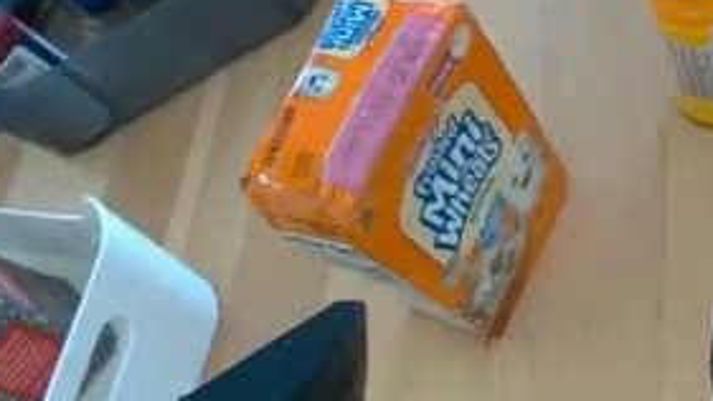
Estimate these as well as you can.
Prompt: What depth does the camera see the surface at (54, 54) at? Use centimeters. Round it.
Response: I'd estimate 42 cm.

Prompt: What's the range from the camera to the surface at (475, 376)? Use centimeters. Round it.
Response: 31 cm, roughly.

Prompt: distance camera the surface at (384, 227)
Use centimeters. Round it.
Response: Its depth is about 23 cm.

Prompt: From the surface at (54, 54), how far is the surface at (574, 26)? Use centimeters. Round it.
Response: 25 cm or so.

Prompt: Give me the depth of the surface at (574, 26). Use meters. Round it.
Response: About 0.35 m from the camera.

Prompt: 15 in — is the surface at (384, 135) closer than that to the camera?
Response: Yes

